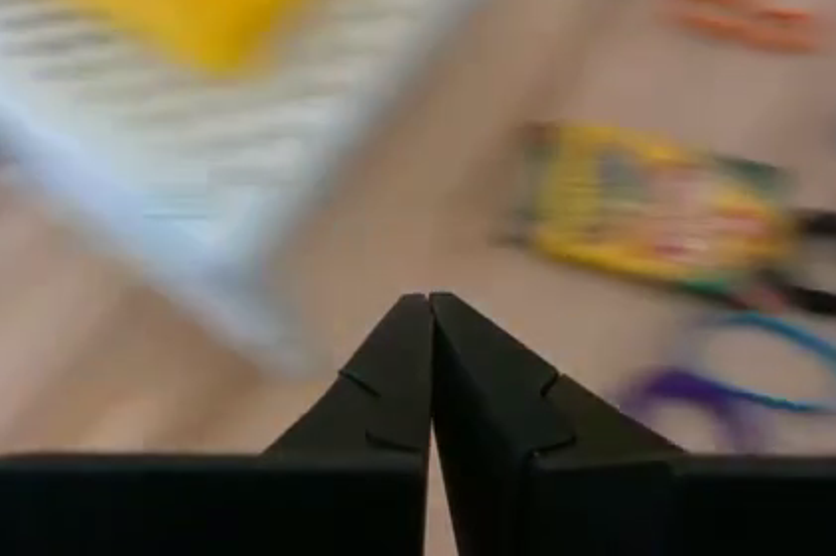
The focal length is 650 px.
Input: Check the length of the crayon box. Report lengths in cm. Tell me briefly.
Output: close to 11.9 centimetres
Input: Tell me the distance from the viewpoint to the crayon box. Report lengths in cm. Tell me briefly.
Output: 29.1 centimetres from the camera.
